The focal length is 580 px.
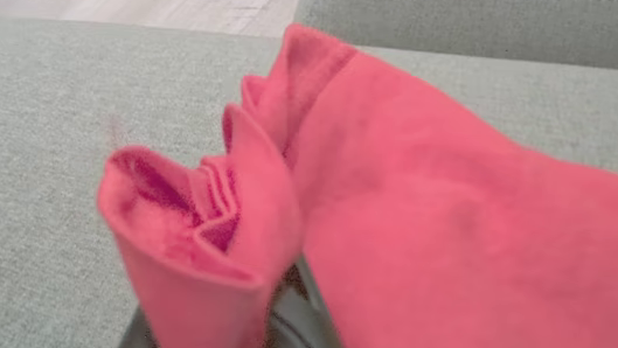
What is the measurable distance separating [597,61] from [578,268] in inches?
13.48

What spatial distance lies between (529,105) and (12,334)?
0.217 m

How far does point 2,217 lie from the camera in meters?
0.201

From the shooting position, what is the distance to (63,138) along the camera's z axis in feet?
0.789

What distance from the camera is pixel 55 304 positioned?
17.1 cm

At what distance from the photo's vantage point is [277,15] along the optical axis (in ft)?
3.688

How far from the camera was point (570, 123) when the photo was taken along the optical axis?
24.4 cm

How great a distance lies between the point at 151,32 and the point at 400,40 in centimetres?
21.3

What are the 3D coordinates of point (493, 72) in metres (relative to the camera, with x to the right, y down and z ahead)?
(0.085, -0.047, 0.282)

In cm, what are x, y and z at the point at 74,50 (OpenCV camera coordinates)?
(-13.7, -7.2, 32.1)

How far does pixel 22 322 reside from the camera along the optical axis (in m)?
0.165

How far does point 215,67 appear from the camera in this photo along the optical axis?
0.296m

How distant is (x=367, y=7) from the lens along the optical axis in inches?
18.87

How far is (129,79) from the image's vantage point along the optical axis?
28.4 centimetres

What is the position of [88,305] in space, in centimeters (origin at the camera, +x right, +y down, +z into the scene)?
(-6.8, 4.1, 17.0)
